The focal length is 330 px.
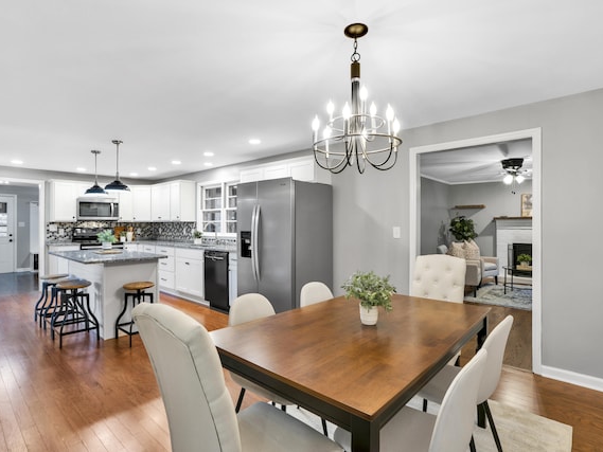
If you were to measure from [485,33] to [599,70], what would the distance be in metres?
1.11

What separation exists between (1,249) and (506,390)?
10.8 metres

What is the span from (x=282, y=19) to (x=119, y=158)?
4.29 metres

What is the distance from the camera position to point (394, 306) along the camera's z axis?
229 centimetres

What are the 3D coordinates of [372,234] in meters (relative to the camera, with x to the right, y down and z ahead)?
(0.82, 0.10, 3.93)

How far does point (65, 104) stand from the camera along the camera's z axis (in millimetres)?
2850

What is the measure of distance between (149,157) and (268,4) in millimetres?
4045

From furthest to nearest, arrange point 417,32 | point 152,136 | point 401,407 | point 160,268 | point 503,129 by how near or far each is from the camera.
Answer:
point 160,268 → point 152,136 → point 503,129 → point 417,32 → point 401,407

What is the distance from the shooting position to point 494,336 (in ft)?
4.66

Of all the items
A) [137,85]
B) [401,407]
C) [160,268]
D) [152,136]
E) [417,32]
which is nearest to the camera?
[401,407]

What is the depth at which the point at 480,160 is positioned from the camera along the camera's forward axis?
5.77 metres

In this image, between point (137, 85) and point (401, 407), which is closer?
point (401, 407)

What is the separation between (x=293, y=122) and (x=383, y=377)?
2768 millimetres

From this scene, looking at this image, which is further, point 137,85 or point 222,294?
point 222,294

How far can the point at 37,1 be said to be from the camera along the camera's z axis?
1549mm

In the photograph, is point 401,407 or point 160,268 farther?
point 160,268

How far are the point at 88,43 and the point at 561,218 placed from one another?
3.66 meters

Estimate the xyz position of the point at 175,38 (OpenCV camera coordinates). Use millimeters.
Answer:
(-724, -1073, 1893)

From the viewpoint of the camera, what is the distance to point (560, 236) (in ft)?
9.33

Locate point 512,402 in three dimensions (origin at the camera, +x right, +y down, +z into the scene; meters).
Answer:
(1.54, 1.30, 2.49)

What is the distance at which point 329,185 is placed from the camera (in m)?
4.24

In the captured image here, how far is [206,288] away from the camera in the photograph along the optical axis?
512 centimetres

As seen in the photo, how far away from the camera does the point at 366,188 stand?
3.99 metres
